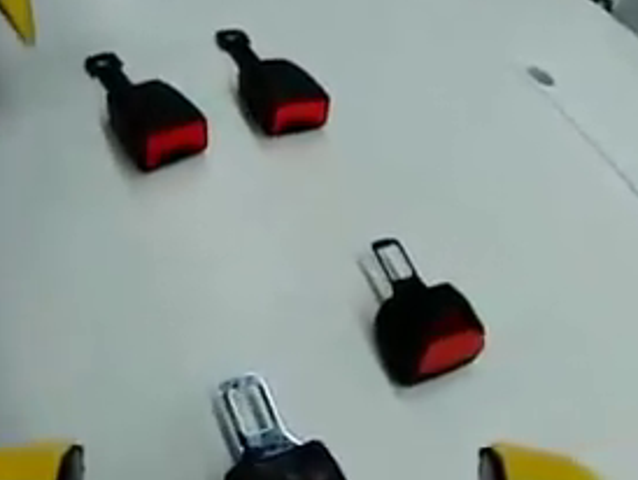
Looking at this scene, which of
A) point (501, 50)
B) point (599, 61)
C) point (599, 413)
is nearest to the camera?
point (599, 413)

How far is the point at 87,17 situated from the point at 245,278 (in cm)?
33.6

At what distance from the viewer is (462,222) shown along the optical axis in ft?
1.108

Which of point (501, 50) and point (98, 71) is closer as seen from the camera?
point (98, 71)

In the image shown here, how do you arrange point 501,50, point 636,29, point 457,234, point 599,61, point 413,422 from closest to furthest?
1. point 413,422
2. point 457,234
3. point 501,50
4. point 599,61
5. point 636,29

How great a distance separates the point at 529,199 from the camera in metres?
0.375

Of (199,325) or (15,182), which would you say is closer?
(199,325)

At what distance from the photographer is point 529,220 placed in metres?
0.359

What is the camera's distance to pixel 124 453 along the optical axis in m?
0.196

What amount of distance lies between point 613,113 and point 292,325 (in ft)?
1.721

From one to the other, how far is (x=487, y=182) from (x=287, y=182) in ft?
0.535

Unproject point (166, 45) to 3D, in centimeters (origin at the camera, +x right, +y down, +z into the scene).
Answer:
(-13.3, -17.5, 40.0)

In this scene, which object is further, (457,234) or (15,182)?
(457,234)

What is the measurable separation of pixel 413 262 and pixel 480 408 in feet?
0.328

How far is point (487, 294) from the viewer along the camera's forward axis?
303 mm

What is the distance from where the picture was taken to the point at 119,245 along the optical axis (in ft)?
0.863

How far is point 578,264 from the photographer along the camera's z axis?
0.342 metres

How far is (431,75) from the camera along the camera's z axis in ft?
1.511

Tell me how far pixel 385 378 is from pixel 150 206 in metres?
0.170

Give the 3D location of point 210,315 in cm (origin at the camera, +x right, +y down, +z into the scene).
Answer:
(-5.6, 4.0, 25.1)

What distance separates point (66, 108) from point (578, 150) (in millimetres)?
471

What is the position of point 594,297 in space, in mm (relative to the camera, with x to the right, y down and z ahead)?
(207, 42, 326)

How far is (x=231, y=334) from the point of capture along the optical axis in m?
0.247
